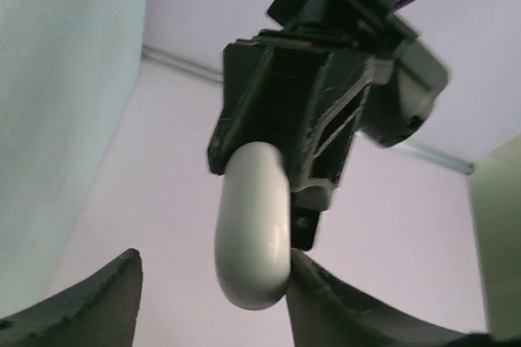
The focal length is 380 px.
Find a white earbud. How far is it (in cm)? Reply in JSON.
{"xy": [251, 236], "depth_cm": 11.4}
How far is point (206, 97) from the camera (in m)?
0.950
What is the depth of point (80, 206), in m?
0.722
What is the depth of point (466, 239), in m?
0.936
